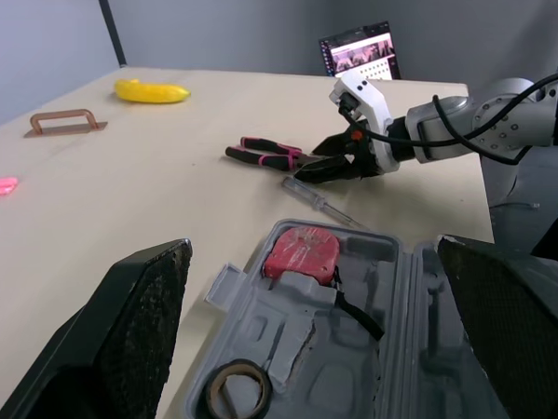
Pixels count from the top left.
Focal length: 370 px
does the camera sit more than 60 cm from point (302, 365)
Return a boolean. False
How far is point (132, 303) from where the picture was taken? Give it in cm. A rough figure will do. Around 7 cm
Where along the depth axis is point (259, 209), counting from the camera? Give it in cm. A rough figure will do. Around 40 cm
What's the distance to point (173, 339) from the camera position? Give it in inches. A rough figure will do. Around 3 in
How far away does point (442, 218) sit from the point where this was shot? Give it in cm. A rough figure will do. Around 37 cm
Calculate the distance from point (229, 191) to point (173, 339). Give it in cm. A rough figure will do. Around 36 cm
